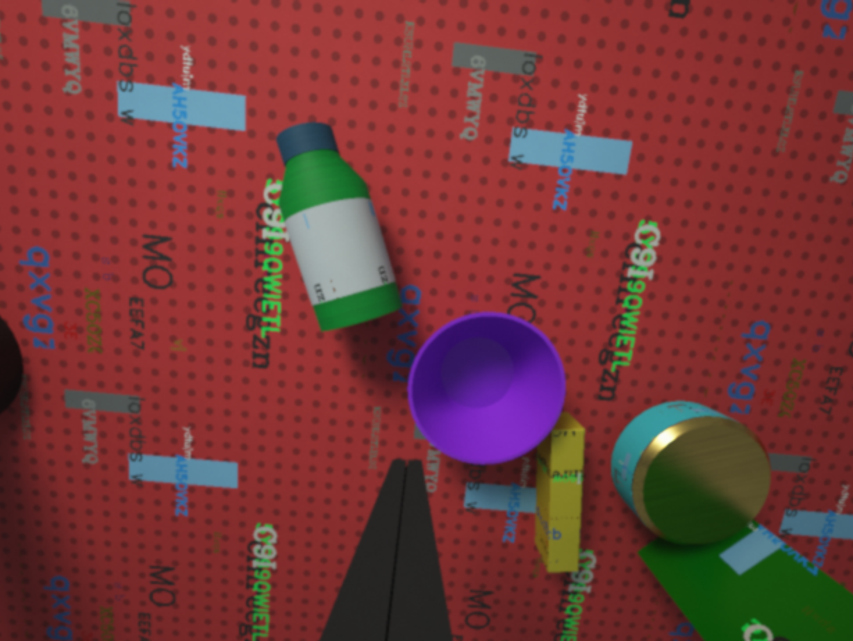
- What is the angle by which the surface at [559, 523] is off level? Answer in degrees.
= 0
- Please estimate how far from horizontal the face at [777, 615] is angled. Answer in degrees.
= 90
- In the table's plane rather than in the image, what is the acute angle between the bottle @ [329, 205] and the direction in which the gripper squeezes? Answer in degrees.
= 74
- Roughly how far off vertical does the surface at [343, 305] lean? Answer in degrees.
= 83
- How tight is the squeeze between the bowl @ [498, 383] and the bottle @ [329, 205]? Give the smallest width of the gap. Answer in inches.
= 1
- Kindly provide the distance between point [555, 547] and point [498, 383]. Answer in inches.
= 4
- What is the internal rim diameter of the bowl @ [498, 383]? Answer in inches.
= 3
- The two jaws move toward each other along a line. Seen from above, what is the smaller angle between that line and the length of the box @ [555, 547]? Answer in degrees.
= 88
